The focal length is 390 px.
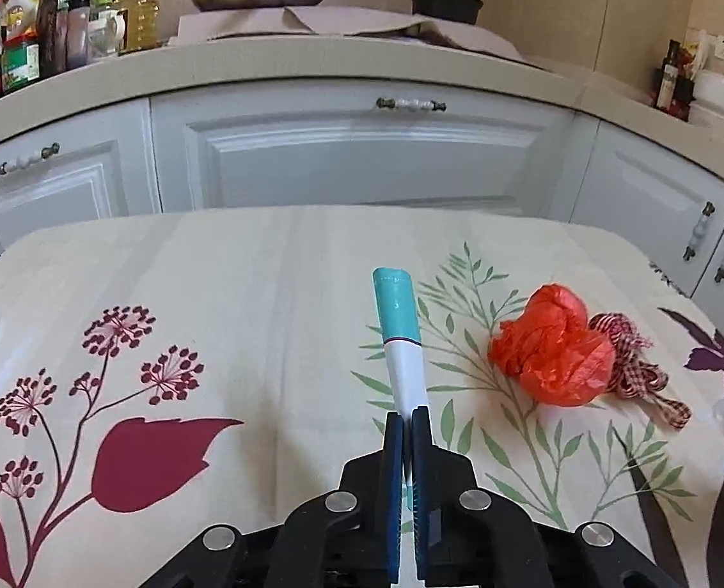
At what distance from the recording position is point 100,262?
297 mm

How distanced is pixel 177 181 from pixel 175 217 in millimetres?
193

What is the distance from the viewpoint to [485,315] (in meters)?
0.258

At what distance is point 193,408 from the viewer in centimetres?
18.4

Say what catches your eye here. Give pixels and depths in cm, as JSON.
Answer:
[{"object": "crumpled red plastic bag", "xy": [551, 348], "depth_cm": 17.9}, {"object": "desk run white cabinets", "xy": [350, 153], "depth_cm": 59.5}, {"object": "dark lidded pot", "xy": [446, 4], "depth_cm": 71.3}, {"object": "flowered desk", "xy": [158, 280], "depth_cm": 27.6}, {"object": "red checked ribbon", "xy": [637, 363], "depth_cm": 19.9}]

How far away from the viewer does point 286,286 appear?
273 millimetres

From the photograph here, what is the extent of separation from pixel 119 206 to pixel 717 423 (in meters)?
0.707

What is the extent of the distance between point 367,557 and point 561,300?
18.7 centimetres

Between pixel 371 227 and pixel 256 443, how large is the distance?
234 mm

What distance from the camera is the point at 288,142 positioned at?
55.1 cm

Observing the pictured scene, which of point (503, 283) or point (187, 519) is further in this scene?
point (503, 283)

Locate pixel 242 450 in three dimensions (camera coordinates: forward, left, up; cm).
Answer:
(16.6, 5.7, -7.1)

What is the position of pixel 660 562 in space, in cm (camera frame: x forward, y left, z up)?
(11.0, -13.7, -12.4)

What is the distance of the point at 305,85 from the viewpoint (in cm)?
50.5

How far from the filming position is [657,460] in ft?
0.520

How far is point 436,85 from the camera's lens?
1.868 ft

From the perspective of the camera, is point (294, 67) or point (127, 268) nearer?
point (127, 268)

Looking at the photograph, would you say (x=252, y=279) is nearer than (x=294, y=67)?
Yes
